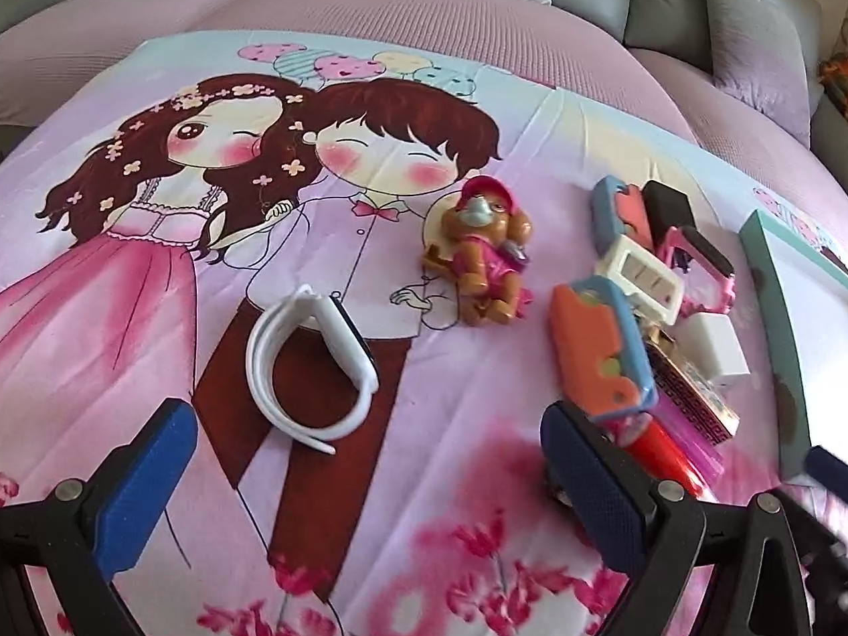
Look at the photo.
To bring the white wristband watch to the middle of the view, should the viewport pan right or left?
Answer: left
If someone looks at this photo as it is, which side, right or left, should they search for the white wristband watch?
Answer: left
